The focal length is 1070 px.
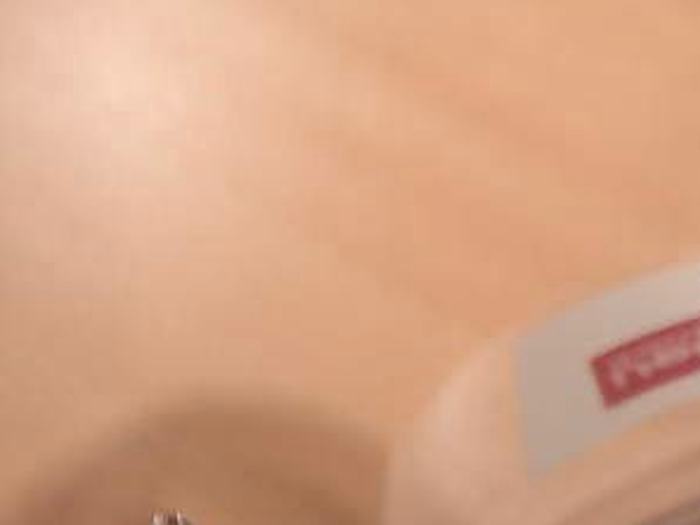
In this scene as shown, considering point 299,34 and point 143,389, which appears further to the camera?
point 299,34

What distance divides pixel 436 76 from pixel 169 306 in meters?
0.097

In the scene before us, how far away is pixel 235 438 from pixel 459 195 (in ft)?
0.279

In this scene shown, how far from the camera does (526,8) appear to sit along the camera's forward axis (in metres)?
0.308

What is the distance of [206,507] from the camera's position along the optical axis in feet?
0.838

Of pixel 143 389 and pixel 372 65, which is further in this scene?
pixel 372 65

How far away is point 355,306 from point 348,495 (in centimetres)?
4.6

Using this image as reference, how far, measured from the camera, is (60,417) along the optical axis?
262mm

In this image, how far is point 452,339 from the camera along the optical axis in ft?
0.888

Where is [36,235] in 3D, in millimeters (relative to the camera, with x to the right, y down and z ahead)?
(-78, -7, 278)

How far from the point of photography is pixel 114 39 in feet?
0.982

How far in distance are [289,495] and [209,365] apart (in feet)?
0.121

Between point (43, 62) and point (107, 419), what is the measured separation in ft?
0.331

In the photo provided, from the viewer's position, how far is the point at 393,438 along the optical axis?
0.262 meters

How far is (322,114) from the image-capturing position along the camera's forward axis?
0.293m

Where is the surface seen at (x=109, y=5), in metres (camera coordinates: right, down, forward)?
(-0.067, -0.072, 0.303)

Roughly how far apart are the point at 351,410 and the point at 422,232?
0.050 meters

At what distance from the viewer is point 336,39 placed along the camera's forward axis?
302 millimetres

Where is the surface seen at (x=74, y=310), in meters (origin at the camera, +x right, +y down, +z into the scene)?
(-0.067, 0.011, 0.271)

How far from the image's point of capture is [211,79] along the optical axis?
0.296 m

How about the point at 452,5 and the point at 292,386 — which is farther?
the point at 452,5
